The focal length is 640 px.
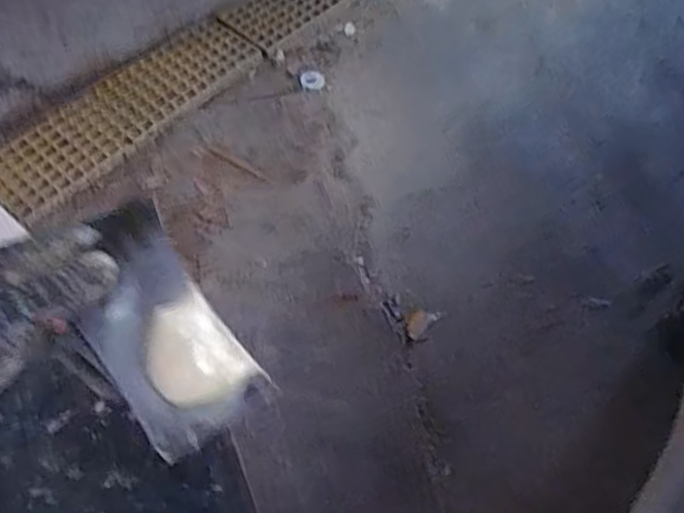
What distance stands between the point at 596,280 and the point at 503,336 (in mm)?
256

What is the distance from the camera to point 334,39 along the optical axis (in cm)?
167.2

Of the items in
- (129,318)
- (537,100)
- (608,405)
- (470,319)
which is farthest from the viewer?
(537,100)

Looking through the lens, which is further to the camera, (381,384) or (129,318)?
(381,384)

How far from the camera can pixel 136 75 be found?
1.526 m

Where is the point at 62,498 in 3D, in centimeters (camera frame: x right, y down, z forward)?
(-53.8, 46.5, 125.7)

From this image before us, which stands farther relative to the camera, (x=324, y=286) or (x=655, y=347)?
(x=324, y=286)

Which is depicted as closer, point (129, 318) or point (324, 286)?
point (129, 318)

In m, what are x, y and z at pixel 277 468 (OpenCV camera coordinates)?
(-0.133, 0.436, 1.333)

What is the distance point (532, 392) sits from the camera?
134.6 cm

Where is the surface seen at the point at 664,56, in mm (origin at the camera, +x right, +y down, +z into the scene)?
(795, -492, 1556)

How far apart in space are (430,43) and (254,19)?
45.5 cm

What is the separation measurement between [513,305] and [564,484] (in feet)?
1.312

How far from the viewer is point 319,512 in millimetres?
1306

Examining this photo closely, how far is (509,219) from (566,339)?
33.1 cm

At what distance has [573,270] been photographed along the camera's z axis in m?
1.486

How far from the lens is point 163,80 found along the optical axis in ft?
5.156

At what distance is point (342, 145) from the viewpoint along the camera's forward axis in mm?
1647

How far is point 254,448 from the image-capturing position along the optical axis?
4.395ft

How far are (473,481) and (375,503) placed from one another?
20.6 centimetres

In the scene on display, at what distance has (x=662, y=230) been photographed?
145.5cm

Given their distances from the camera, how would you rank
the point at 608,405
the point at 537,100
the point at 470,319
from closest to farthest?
the point at 608,405 < the point at 470,319 < the point at 537,100

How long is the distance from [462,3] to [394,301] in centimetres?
79.8
